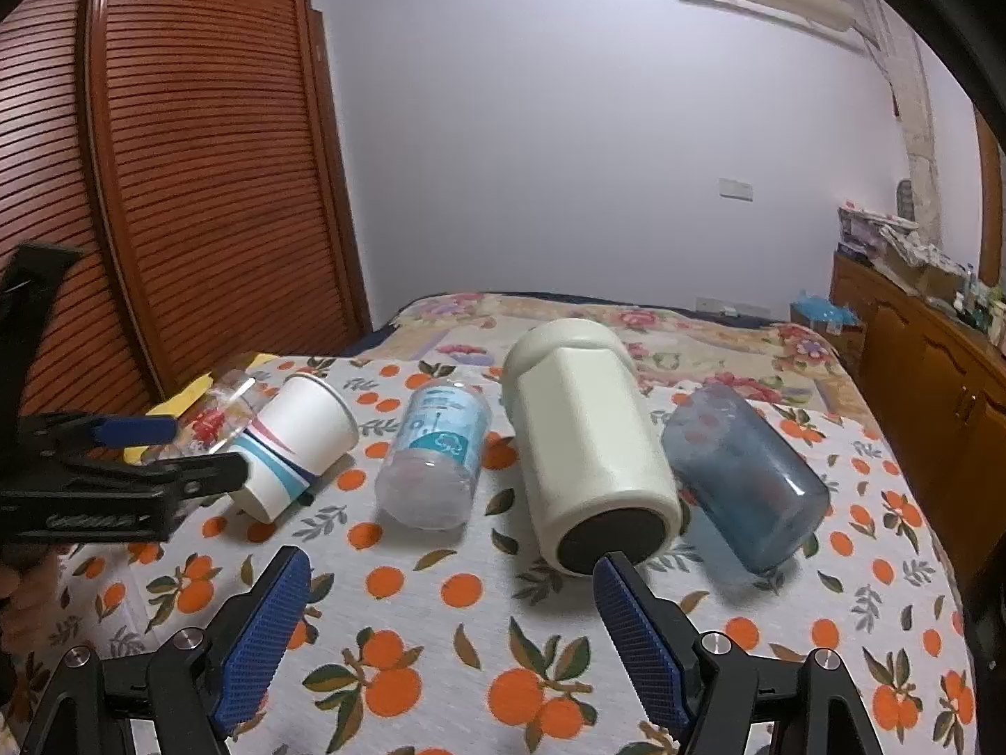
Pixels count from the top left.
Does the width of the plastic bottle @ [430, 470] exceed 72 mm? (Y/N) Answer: N
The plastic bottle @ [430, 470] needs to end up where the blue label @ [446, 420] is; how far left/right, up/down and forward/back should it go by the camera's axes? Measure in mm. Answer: right 8 mm, up 26 mm and forward 22 mm
